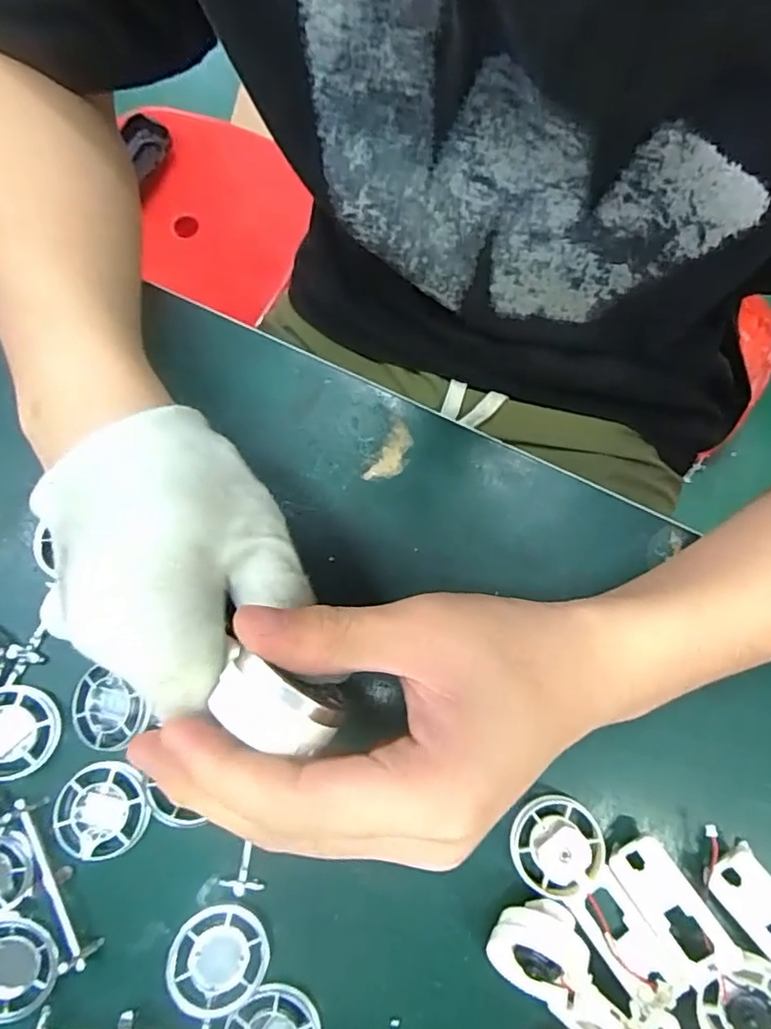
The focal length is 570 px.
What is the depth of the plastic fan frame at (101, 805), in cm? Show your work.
Edges: (102, 761), (102, 862)
Real size ≈ 4.3 cm
Size in pixels = 862 - 761 = 101 px
Distance from the camera = focal length * real size / size in pixels = 570 * 4.3 / 101 = 24.3 cm
